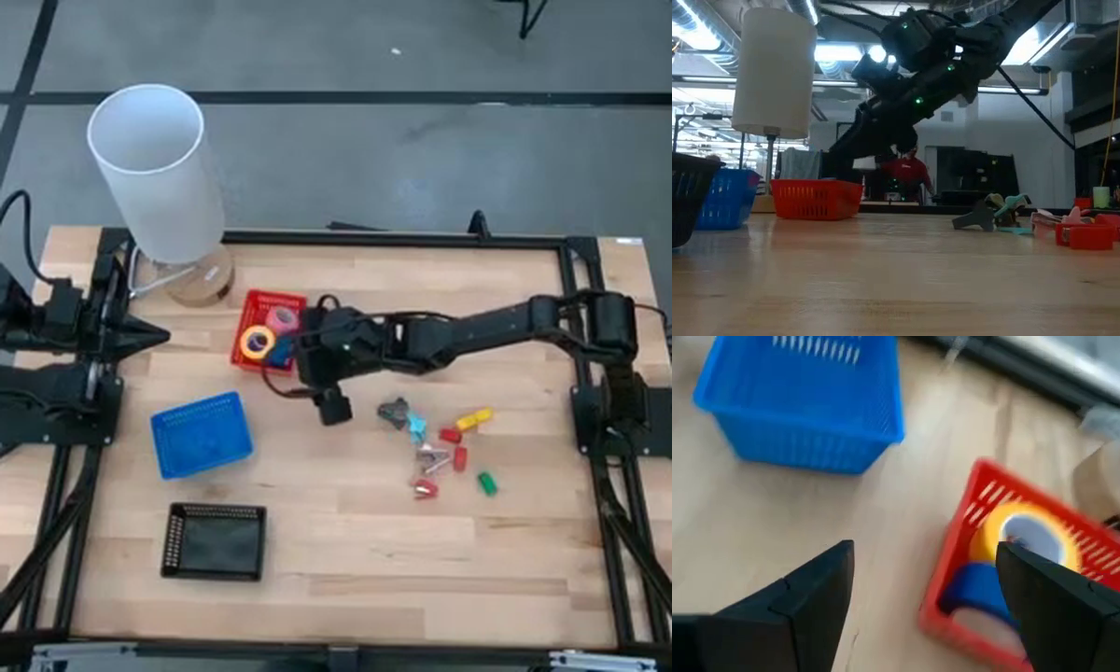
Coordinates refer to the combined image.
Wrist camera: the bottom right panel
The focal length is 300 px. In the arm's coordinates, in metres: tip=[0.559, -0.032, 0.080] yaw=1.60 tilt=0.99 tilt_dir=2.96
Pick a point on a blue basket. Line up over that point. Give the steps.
Blue basket: pixel (804, 401)
Going straight down, the gripper lands at: (871, 614)
Offset right in the picture: about -0.066 m
Offset up in the picture: about 0.159 m
Picture right, in the arm's axes = (cos(yaw), sin(yaw)) = (cos(1.60), sin(1.60)) = (-0.029, 1.000)
Picture up, in the arm's axes = (-sin(yaw), cos(yaw)) = (-1.000, -0.029)
Move = offset right * picture right + offset up * picture up = -0.066 * (-0.029, 1.000) + 0.159 * (-1.000, -0.029) = (-0.157, -0.071) m
New position = tip + move = (0.559, -0.032) + (-0.157, -0.071) = (0.402, -0.103) m
Distance to move = sqrt((-0.157)^2 + (-0.071)^2) = 0.172 m
Lined up before moving (within 0.02 m)? 0.172 >= 0.02, so no
